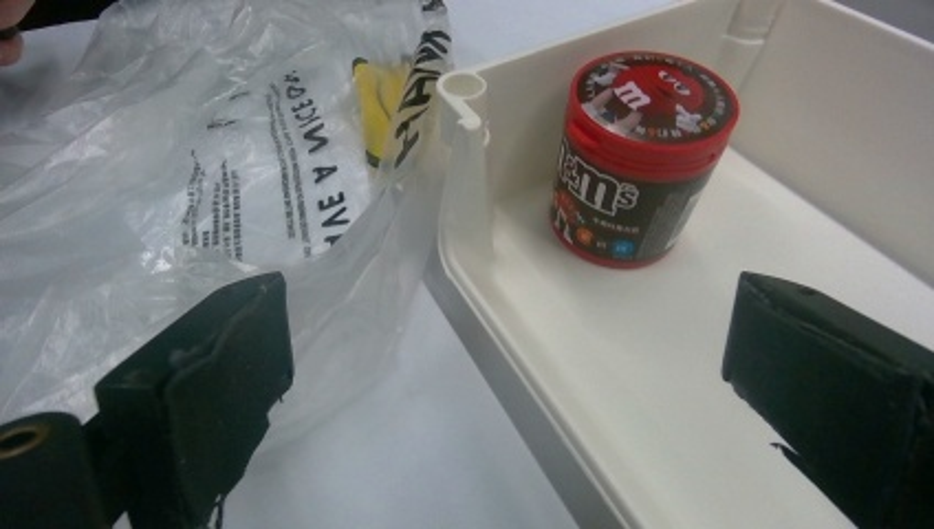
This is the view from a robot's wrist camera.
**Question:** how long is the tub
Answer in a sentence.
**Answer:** Physically, the tub is about 0.092 metres in length.

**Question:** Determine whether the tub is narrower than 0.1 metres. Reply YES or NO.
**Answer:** YES.

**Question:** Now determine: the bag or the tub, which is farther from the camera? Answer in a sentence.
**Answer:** Of the pair the bag and the tub, the one farther out is the bag.

